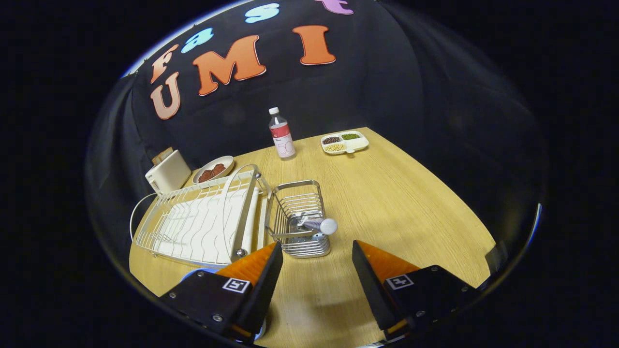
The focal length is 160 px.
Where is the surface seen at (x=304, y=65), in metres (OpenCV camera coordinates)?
(-0.040, -0.539, 0.485)

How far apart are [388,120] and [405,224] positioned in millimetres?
626

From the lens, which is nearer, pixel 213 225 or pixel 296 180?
pixel 213 225

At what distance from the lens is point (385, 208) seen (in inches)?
11.11

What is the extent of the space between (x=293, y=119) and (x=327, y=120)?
0.147m

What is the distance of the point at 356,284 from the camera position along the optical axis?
0.546 ft

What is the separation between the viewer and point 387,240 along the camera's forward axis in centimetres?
22.1

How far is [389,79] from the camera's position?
523 millimetres

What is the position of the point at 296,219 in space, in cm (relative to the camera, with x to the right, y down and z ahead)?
(-3.1, 7.8, 27.0)

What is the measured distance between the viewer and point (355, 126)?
2.236 feet

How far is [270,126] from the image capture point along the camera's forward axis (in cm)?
44.3

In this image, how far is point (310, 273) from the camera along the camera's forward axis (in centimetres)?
19.3

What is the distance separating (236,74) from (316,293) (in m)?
0.831

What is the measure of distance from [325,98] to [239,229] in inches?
25.14

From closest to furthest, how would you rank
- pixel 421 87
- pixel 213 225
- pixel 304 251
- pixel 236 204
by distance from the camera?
pixel 304 251, pixel 213 225, pixel 236 204, pixel 421 87

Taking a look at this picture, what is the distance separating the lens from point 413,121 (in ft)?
2.062

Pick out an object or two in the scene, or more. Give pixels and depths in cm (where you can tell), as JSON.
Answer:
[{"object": "empty dish rack", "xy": [203, 220], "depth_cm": 31.6}, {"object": "wire basket", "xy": [297, 217]}]

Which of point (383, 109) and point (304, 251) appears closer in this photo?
point (304, 251)
